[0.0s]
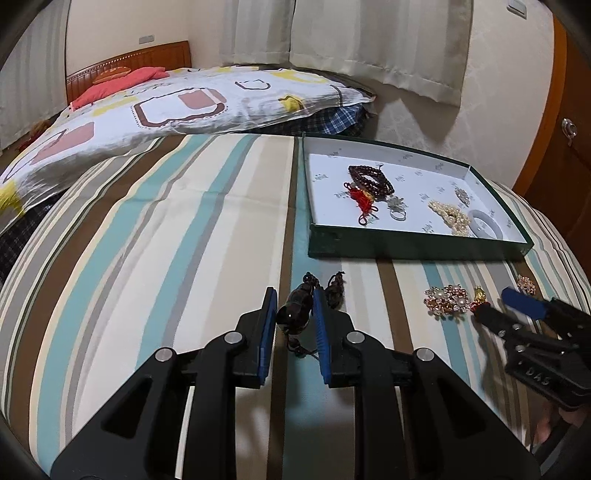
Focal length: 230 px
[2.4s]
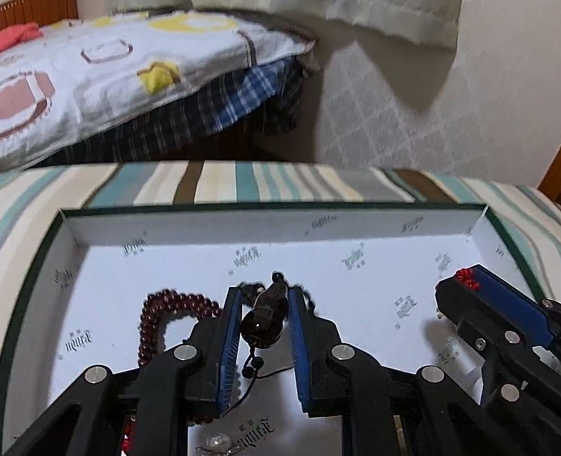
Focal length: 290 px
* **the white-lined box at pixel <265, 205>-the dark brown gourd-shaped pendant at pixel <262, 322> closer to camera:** the dark brown gourd-shaped pendant
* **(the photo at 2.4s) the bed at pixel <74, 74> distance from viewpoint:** 39.1 centimetres
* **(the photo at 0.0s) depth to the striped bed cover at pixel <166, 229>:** 19.5 centimetres
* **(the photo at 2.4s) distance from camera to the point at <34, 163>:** 32.1 centimetres
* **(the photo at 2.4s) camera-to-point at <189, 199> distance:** 21.8 centimetres
